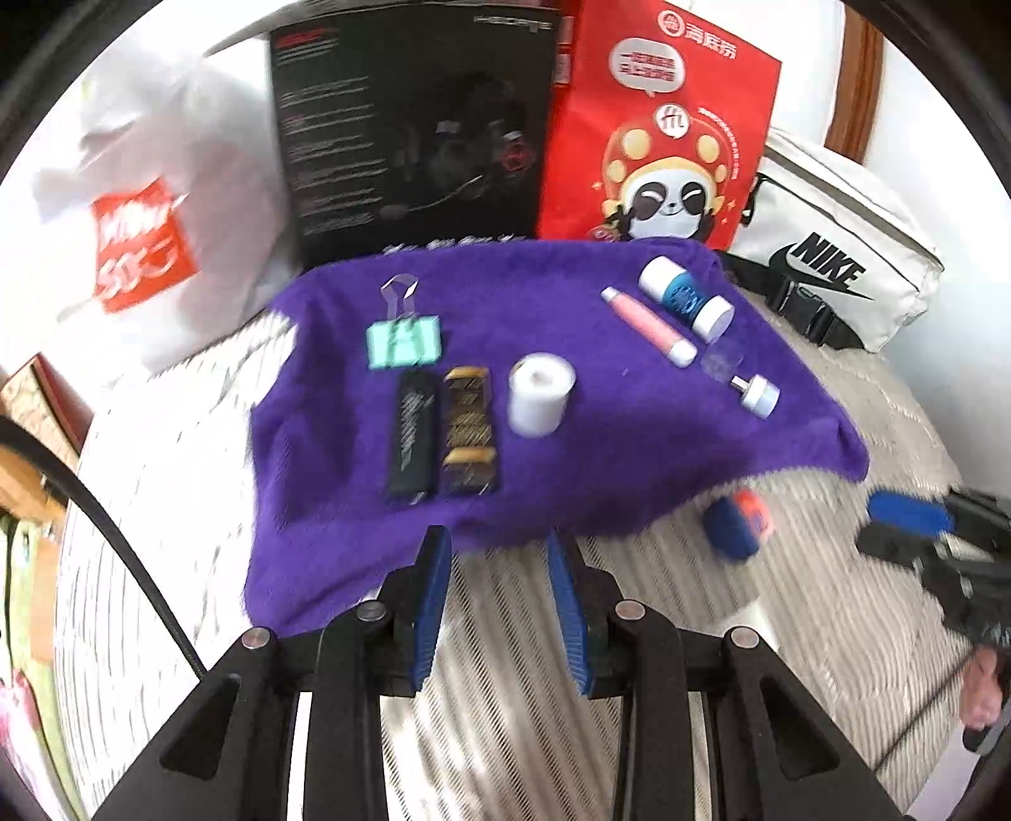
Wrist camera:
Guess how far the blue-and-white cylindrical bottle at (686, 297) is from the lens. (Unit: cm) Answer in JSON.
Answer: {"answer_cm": 25.4}
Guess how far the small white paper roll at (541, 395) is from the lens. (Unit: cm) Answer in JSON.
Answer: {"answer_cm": 18.3}
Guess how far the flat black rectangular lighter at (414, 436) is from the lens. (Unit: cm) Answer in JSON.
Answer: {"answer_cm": 18.7}
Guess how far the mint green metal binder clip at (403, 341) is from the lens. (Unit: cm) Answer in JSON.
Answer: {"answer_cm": 22.4}
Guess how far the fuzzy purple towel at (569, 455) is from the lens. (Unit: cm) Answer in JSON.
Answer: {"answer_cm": 19.8}
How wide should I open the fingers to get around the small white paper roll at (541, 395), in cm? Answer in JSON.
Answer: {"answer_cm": 3.0}
